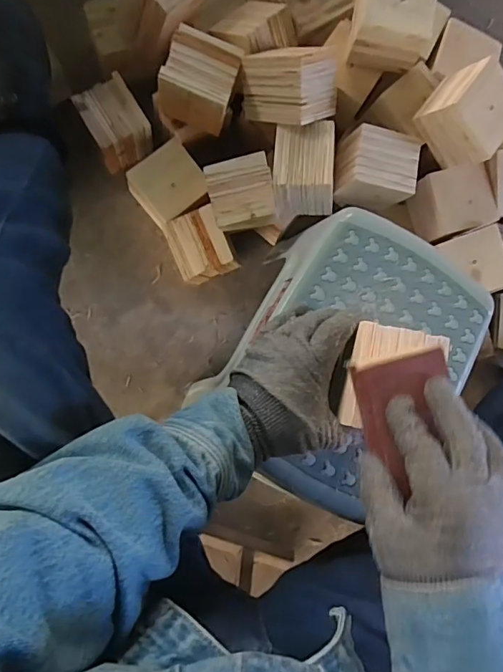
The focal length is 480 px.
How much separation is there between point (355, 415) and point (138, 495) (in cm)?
19.2

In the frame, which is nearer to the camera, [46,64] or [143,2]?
[143,2]

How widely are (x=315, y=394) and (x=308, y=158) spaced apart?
1.189 feet

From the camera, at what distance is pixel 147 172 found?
723 mm

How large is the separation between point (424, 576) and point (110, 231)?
676mm

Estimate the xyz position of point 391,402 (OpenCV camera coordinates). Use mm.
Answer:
(108, 52, 367)

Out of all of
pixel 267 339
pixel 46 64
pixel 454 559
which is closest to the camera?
pixel 454 559

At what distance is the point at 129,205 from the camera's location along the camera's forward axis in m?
0.788

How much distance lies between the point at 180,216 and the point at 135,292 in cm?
16.2

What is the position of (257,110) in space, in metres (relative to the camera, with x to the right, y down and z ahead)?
(0.008, -0.309, 0.653)

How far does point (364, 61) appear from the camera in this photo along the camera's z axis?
686mm

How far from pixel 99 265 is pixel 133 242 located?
2.67 inches

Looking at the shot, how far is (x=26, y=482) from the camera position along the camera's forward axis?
0.277 metres

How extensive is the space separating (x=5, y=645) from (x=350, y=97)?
0.723 metres

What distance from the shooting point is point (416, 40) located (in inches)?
24.85

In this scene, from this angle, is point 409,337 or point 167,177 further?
point 167,177

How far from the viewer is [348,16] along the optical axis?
2.327 ft

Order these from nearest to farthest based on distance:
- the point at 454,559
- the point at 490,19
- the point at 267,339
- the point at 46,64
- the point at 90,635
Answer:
1. the point at 90,635
2. the point at 454,559
3. the point at 267,339
4. the point at 46,64
5. the point at 490,19

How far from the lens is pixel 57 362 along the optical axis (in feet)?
1.189

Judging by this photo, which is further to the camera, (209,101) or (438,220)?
(438,220)

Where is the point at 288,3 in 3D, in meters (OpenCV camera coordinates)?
(0.052, -0.467, 0.671)

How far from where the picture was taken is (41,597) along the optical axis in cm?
24.7

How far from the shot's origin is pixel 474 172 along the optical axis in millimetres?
700
